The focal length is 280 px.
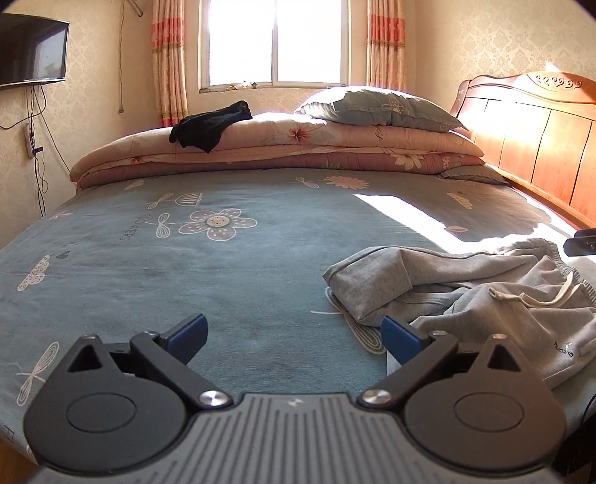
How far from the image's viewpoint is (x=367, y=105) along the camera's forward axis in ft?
3.068

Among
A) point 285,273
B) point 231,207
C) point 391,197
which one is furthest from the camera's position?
point 391,197

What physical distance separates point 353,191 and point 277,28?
2321mm

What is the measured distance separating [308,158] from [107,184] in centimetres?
88.4

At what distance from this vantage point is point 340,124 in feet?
3.330

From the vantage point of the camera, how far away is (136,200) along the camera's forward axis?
30.17 inches

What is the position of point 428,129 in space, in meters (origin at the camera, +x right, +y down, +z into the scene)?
(0.603, -0.544, 1.054)

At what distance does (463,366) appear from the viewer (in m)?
0.079

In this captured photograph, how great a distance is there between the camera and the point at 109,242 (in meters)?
0.535

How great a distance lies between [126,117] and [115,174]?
1548mm

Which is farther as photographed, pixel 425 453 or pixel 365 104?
pixel 365 104

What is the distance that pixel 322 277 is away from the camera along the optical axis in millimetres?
443

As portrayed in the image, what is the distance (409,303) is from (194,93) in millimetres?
2692

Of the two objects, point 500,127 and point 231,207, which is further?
point 500,127

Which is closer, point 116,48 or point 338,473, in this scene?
point 338,473

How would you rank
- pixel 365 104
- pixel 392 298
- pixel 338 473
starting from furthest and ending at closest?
pixel 365 104 > pixel 392 298 > pixel 338 473

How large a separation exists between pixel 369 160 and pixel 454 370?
1093mm

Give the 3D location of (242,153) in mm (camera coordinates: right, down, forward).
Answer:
(-200, -375, 1013)

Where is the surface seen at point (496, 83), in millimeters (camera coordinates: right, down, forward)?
(1212, -1002, 1093)

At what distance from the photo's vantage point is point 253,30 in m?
2.034

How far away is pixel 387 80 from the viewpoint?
210.0 cm

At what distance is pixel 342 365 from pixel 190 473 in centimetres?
28.6

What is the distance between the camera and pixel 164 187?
86.3cm
